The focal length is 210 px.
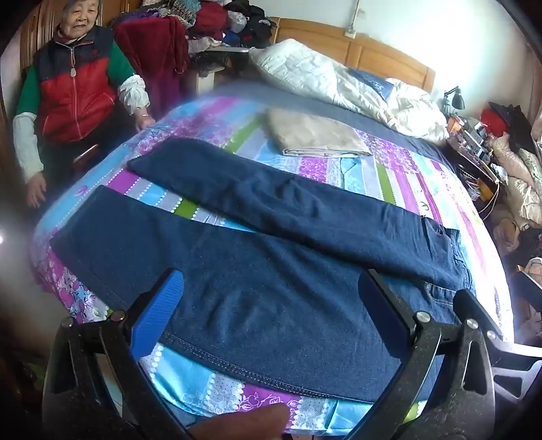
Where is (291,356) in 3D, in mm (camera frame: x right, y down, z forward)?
(31, 208, 257)

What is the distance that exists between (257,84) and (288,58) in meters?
0.28

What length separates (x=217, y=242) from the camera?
14.64 inches

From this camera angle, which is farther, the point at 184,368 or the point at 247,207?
the point at 247,207

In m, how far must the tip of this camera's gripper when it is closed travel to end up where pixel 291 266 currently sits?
0.23

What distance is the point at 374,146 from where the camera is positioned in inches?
30.30

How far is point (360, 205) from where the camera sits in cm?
47.5

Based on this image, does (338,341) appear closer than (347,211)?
Yes

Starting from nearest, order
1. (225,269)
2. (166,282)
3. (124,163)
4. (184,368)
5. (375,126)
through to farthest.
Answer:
(166,282), (184,368), (225,269), (124,163), (375,126)

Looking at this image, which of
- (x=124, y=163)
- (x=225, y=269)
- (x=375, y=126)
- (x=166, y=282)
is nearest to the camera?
(x=166, y=282)

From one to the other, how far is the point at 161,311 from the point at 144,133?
77.9 cm

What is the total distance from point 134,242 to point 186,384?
0.28m

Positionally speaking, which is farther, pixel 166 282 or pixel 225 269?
pixel 225 269

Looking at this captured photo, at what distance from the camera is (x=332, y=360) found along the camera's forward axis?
252 mm

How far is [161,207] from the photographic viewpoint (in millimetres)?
417

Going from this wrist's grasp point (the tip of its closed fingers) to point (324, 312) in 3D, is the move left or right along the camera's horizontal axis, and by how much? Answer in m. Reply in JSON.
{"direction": "right", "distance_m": 0.086}

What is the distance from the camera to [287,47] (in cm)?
105.5

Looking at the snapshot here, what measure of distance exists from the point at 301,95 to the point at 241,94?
0.37m

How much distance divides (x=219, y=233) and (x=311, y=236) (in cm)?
17.2

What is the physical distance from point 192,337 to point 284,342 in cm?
13.8

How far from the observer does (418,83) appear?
1.12m

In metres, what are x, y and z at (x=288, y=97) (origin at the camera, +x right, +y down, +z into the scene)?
(0.099, -0.676, 1.044)

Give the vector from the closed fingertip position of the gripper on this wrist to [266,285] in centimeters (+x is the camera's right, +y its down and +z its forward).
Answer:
(-0.7, 7.9, 19.7)

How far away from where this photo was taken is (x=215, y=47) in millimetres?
1091

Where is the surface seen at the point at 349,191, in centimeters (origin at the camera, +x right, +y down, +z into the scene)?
(20.0, -6.3, 49.7)

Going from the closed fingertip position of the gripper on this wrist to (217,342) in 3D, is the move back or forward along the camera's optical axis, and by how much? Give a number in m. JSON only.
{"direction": "forward", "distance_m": 0.129}

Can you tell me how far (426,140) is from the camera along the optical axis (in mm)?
1002
